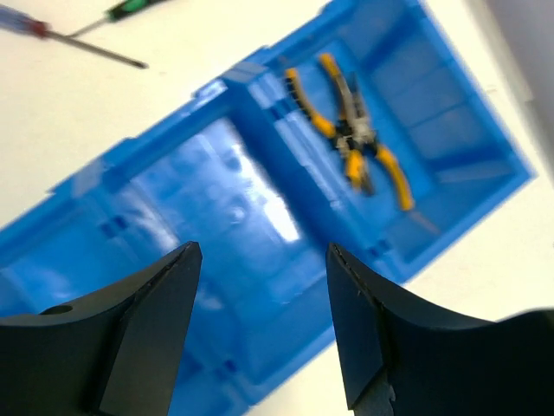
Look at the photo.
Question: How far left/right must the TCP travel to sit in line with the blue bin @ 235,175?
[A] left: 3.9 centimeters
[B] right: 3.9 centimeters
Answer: A

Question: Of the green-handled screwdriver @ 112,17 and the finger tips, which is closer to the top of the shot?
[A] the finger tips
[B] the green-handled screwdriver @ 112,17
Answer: B

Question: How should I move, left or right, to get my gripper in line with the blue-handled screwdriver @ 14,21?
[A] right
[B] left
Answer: B

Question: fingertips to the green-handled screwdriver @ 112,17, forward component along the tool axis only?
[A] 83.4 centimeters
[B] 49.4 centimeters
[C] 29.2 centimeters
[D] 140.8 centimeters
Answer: C

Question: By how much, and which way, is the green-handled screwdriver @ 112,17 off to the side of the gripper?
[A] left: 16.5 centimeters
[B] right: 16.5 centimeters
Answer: A

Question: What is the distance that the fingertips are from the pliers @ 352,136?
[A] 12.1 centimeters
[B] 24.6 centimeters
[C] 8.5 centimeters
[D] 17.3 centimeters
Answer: B

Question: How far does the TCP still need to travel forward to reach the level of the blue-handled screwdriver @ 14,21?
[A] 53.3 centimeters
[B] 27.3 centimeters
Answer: B

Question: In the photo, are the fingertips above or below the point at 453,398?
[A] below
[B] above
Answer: B

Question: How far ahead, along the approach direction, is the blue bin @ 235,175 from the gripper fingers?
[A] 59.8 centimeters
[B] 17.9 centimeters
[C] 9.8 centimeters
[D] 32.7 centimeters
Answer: B

